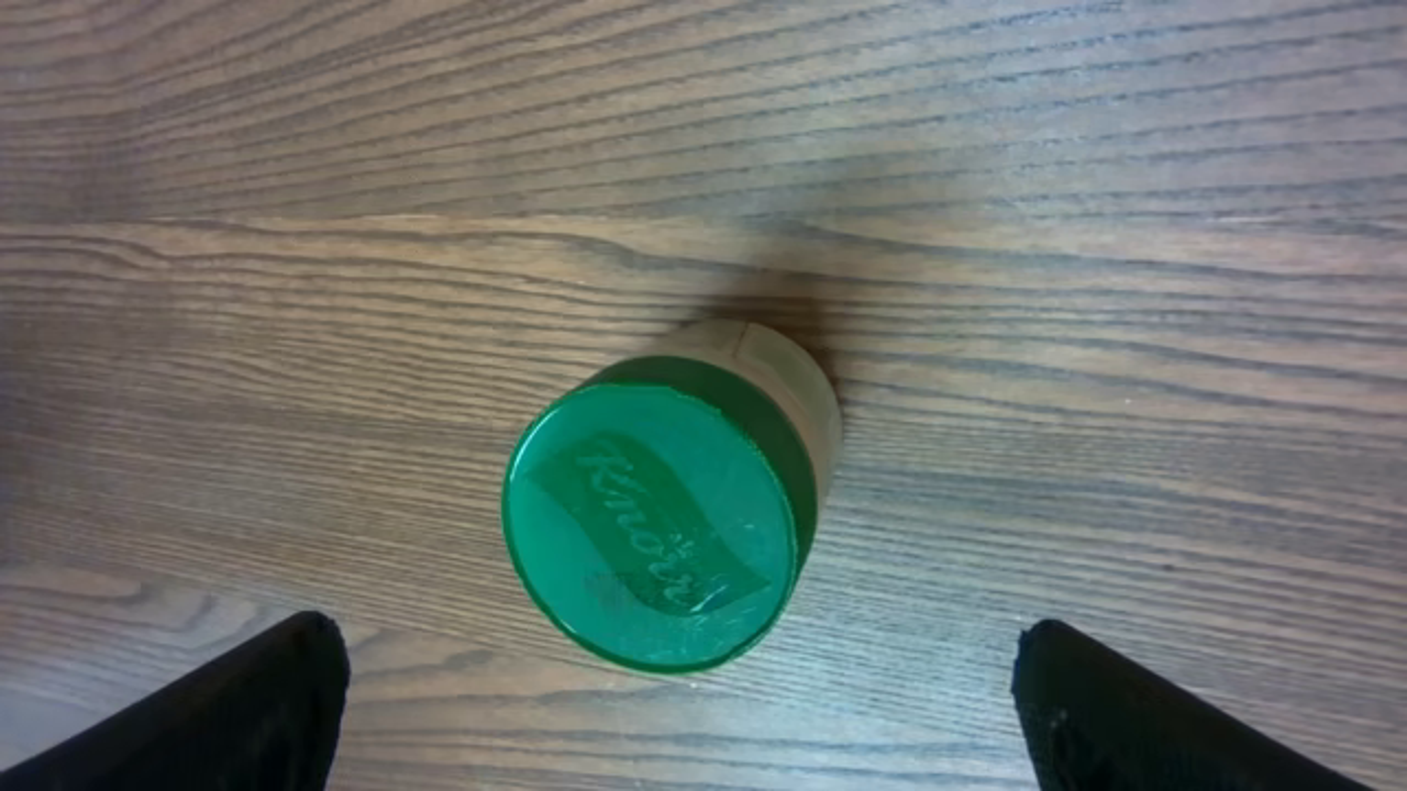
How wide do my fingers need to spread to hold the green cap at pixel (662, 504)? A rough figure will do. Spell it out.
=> sixty-two millimetres
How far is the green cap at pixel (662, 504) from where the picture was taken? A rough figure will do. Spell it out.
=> one hundred forty-three millimetres
